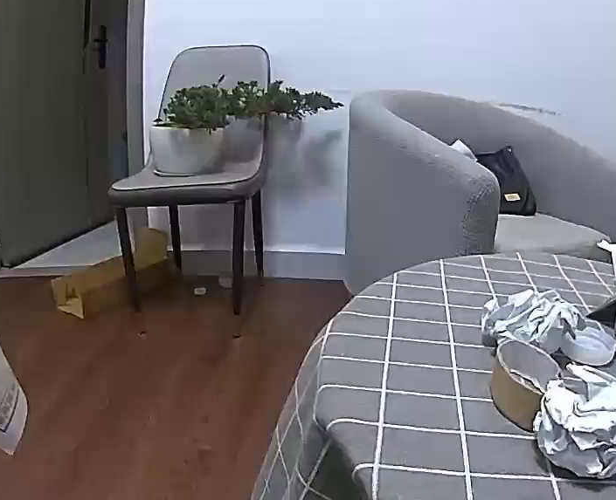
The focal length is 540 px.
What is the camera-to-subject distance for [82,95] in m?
2.561

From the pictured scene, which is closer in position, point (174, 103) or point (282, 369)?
point (282, 369)

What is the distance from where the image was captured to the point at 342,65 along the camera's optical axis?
1.717 metres

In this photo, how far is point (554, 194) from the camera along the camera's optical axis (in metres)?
1.461

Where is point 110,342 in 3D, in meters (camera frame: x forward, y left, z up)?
(1.482, 0.580, -0.243)

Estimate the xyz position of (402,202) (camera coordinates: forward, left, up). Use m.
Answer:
(1.177, -0.204, 0.110)

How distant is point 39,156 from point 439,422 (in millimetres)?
2583

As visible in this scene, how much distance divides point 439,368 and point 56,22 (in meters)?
2.688

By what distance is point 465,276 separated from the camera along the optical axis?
461mm

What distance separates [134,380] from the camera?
4.211ft

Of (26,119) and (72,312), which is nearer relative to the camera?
(72,312)

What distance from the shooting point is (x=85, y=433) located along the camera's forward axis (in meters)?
1.073

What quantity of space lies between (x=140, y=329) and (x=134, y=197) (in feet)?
1.322

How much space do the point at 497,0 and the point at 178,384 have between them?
1523mm

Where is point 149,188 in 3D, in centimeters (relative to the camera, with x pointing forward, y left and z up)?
(142.4, 42.9, 18.3)

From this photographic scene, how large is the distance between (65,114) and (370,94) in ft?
5.713

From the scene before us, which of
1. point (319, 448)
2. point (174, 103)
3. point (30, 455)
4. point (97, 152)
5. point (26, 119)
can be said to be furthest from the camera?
point (97, 152)

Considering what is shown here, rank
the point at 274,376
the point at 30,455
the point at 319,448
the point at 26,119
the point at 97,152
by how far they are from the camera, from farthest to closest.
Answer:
the point at 97,152 → the point at 26,119 → the point at 274,376 → the point at 30,455 → the point at 319,448

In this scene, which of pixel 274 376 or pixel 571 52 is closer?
pixel 274 376

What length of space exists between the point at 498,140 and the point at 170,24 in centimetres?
117.0

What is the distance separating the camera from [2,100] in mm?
2104

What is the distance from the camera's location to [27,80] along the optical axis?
221.1cm

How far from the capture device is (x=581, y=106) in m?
1.636
